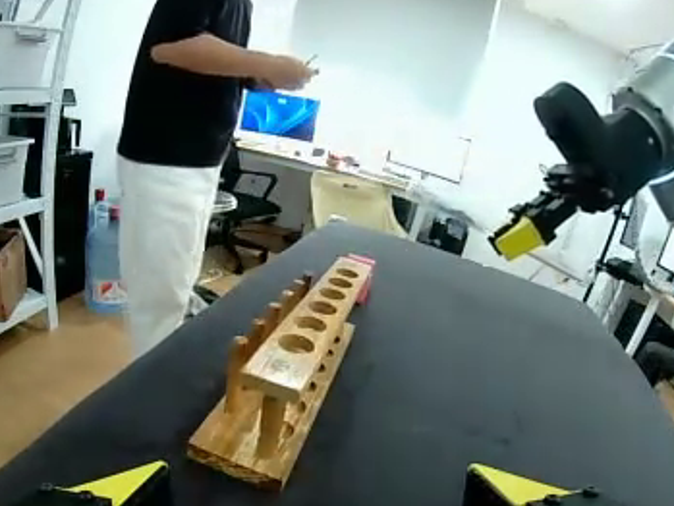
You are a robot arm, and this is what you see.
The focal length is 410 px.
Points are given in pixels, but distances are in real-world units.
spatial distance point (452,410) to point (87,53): 2.23 meters
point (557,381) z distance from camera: 0.47 meters
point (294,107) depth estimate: 2.84 meters
